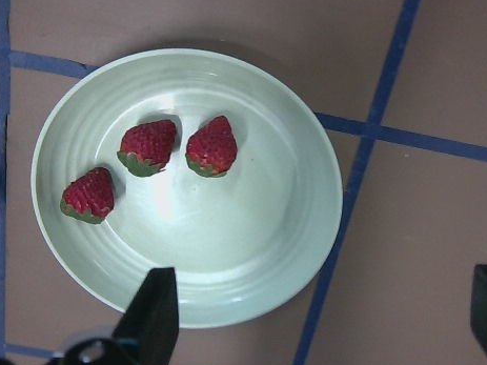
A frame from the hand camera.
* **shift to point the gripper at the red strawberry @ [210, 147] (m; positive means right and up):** [-0.061, 0.015]
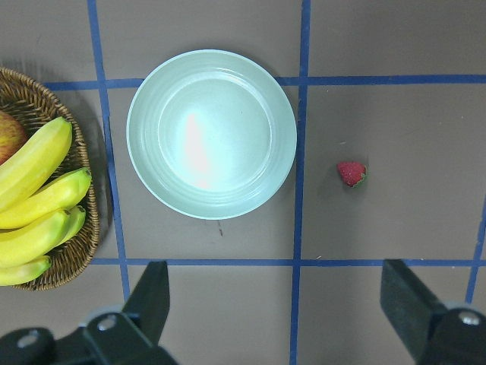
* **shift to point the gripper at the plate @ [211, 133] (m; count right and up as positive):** [-0.063, 0.039]
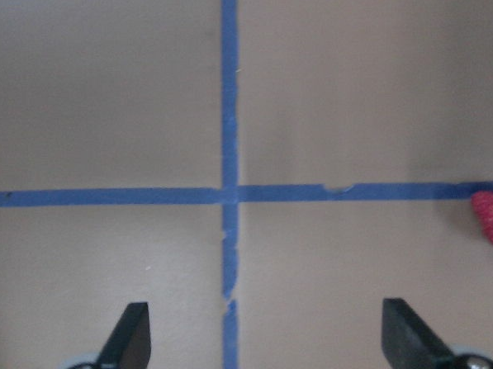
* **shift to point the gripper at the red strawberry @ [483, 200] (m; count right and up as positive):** [0.118, 0.039]
